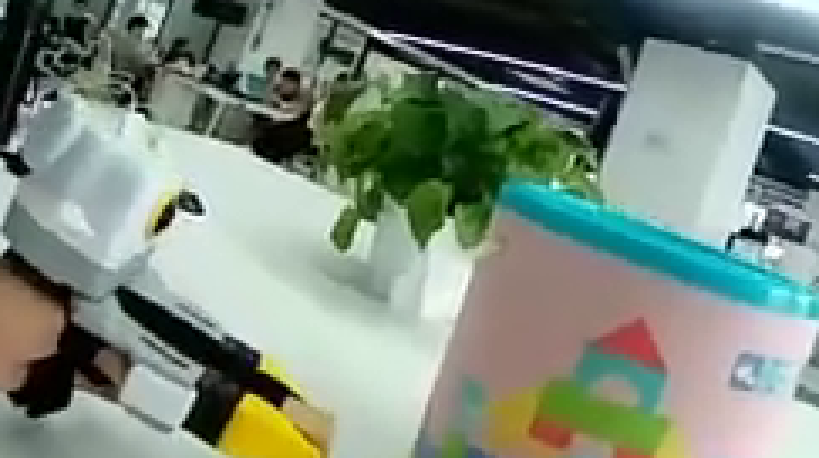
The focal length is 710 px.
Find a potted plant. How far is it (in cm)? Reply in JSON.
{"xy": [422, 153], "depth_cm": 78.8}
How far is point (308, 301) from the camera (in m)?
0.747
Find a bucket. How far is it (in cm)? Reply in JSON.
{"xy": [625, 362], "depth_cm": 31.0}
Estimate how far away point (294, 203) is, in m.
1.390
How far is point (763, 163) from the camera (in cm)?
593.9
